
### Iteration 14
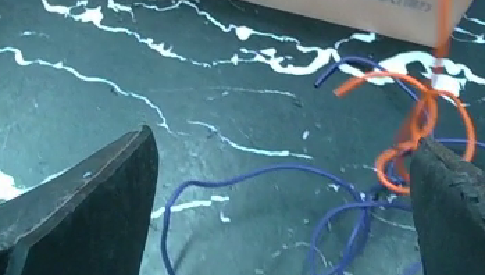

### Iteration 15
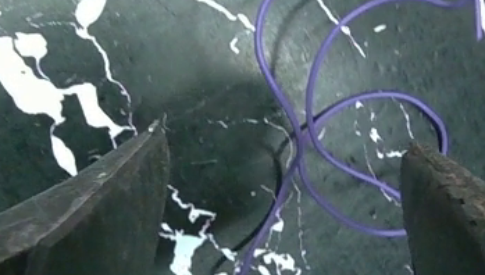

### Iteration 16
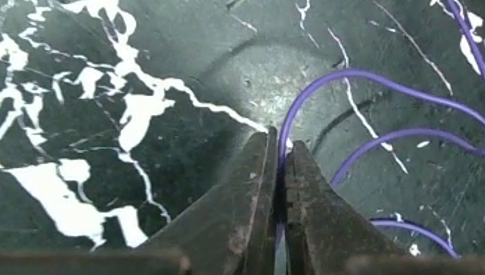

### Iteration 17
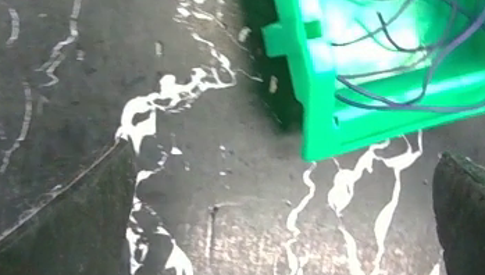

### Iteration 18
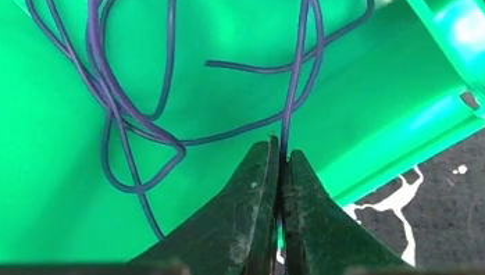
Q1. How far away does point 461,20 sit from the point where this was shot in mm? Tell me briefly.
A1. Close to 91 millimeters.

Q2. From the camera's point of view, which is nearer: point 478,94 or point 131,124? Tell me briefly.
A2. The closer one is point 478,94.

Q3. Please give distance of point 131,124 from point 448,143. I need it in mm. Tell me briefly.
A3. That's roughly 99 millimeters.

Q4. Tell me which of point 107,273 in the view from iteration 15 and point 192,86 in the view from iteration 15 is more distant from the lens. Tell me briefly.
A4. My answer is point 192,86 in the view from iteration 15.

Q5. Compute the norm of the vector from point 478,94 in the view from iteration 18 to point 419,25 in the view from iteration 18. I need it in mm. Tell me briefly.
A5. Looks like 66 millimeters.

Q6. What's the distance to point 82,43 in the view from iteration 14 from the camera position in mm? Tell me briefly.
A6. I'd say 270 millimeters.

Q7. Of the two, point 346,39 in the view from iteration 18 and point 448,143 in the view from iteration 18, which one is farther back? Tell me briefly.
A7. Point 346,39 in the view from iteration 18 is further away.

